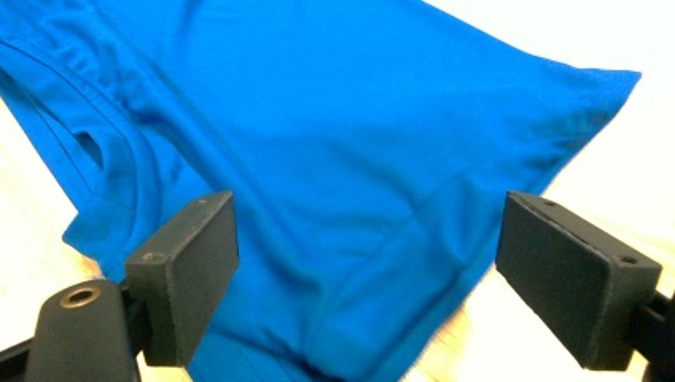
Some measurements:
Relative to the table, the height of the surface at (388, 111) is 0.0 centimetres.
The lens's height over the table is 12.1 centimetres.
